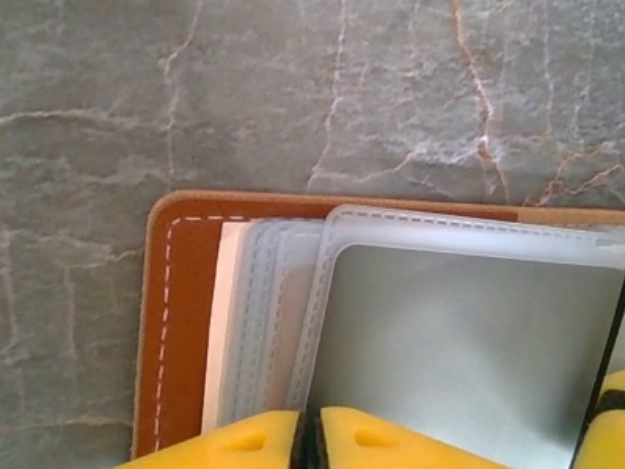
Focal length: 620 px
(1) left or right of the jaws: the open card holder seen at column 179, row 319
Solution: Left
